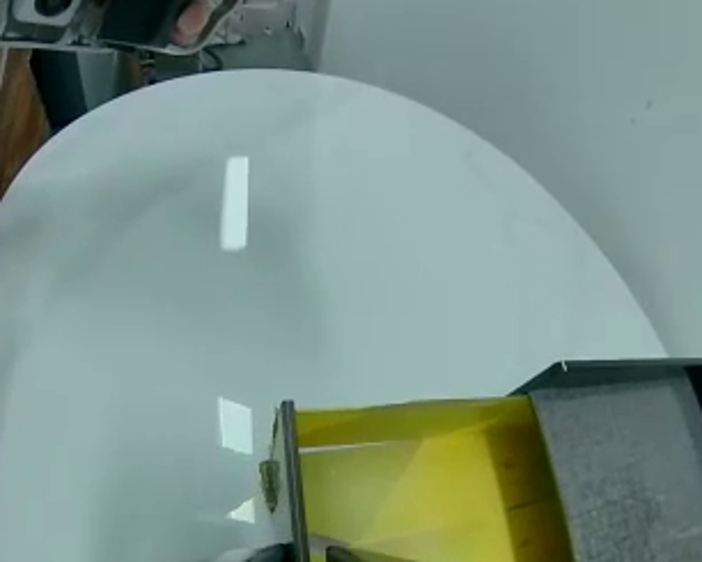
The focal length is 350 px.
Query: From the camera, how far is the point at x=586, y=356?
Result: Maybe 0.251 metres.
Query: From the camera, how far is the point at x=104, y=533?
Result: Maybe 0.106 metres.
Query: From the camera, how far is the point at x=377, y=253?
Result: Maybe 0.262 metres.
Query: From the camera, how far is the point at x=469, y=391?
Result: Maybe 0.203 metres.
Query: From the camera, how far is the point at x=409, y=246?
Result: Maybe 0.275 metres.
